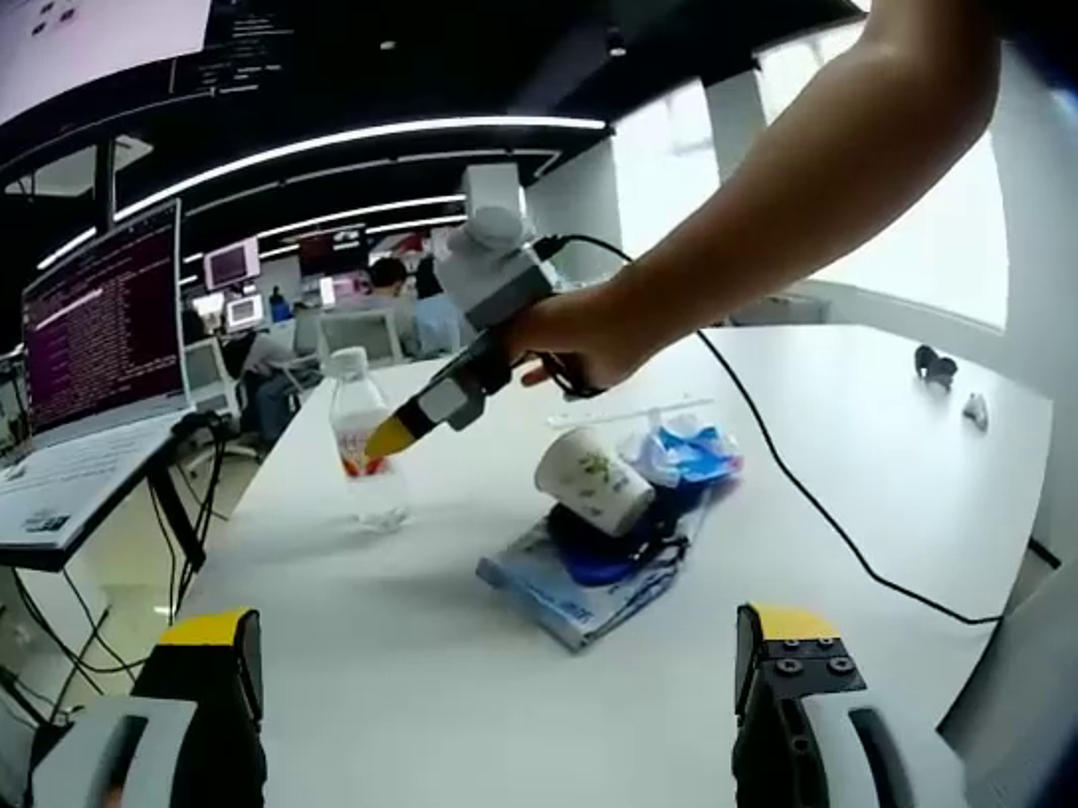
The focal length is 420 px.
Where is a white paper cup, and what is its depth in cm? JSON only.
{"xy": [583, 472], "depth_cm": 32.6}
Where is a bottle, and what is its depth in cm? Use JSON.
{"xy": [375, 484], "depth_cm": 38.1}
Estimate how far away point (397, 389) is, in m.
0.901
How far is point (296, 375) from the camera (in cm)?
269.9
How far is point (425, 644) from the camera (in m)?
0.267
